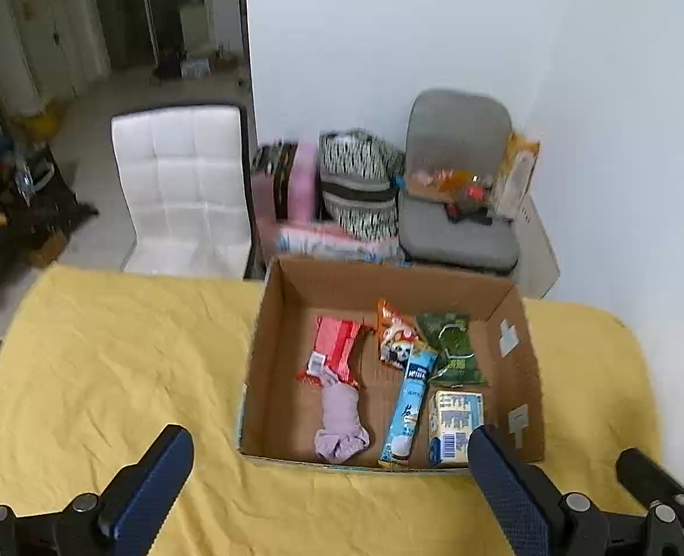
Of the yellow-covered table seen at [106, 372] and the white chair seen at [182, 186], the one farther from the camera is the white chair.
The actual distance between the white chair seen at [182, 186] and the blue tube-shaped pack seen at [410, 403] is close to 78.7 centimeters.
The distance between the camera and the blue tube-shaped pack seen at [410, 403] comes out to 40.1 centimeters.
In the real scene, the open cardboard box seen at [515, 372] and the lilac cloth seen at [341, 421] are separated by 23.2 centimeters, point to point.
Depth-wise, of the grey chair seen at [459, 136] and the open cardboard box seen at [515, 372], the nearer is the open cardboard box.
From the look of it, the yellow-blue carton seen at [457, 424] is 37.0 centimeters from the camera.
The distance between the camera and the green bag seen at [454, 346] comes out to 43.2 centimeters.
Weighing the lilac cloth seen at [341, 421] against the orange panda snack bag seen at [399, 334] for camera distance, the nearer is the lilac cloth.
